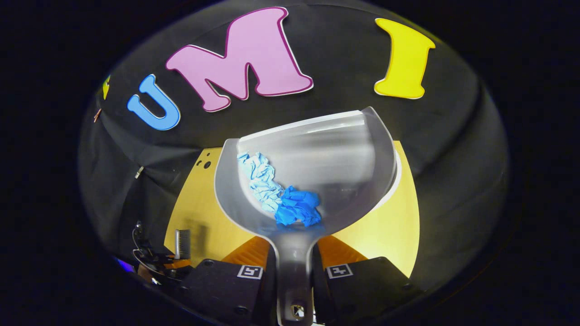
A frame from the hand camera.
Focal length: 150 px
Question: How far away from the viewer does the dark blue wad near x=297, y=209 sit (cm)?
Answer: 15.3

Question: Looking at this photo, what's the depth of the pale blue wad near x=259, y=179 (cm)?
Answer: 18.8

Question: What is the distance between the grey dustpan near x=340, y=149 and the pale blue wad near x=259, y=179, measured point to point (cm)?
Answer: 11.3

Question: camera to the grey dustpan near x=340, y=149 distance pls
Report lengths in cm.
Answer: 17.3

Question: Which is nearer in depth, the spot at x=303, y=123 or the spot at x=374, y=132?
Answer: spot at x=374, y=132

